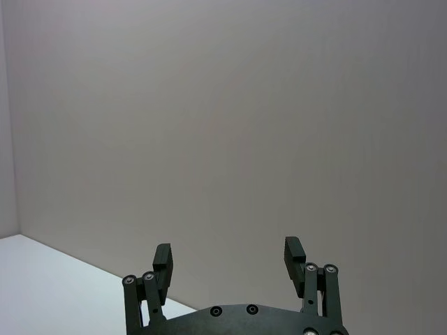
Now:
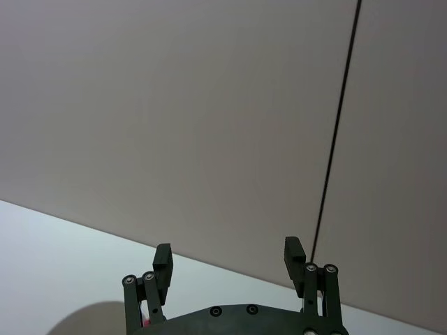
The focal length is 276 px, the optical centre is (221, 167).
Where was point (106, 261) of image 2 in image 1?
hidden
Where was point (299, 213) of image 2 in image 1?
[411, 281]
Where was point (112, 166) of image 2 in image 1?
[173, 214]
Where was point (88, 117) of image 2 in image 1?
[153, 162]
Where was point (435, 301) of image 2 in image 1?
out of view
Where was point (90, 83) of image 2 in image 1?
[159, 127]
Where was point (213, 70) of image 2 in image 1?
[296, 109]
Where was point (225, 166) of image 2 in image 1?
[308, 216]
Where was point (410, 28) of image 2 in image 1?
out of view
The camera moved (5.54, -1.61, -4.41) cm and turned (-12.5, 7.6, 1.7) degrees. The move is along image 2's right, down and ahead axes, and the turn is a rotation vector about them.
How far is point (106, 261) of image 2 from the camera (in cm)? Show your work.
Match in image 1: hidden, so can't triangulate
Estimated depth ≈ 48.0 cm
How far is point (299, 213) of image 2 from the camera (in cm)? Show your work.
Match in image 1: (411, 281)
Lens distortion: small
Without the rotation = (411, 281) rotated by (12.5, -7.6, -1.7) degrees = (354, 205)
Parallax in x = 354 − 299 = 55 px
Pixels from centre = 354 − 221 = 133 px
Depth = (focal length × move right − pixels from centre × move ahead) / parallax = (276 × 5.54 − 133 × (-4.41)) / 55 = (1529.04 − (-586.53)) / 55 = 2115.57 / 55 = 38.5 cm
